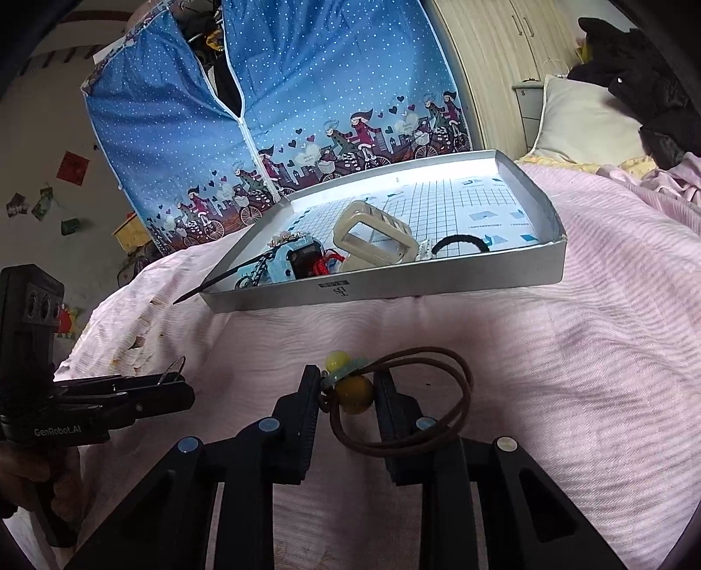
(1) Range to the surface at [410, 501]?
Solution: about 9.1 centimeters
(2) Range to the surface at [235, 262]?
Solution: about 33.8 centimeters
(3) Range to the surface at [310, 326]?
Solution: about 20.7 centimeters
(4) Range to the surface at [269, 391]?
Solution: about 17.3 centimeters
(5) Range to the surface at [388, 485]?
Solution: about 10.1 centimeters
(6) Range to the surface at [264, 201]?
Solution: about 97.4 centimeters
